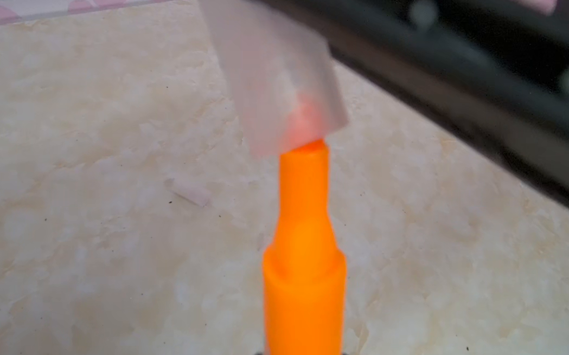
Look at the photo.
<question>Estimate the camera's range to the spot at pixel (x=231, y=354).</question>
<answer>Close to 10.9 inches.</answer>
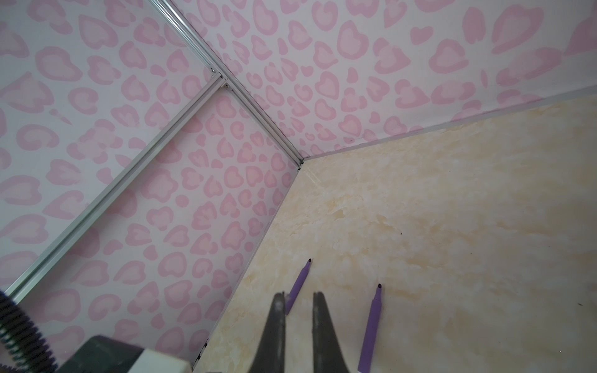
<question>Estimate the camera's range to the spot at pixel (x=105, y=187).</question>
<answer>Close to 20.1 inches.</answer>
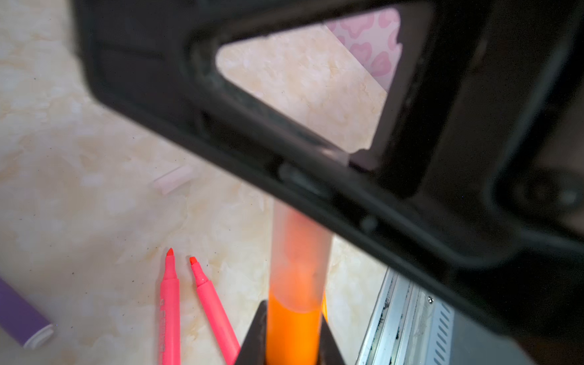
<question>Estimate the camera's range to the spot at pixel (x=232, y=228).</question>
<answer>Close to 9.7 inches.</answer>
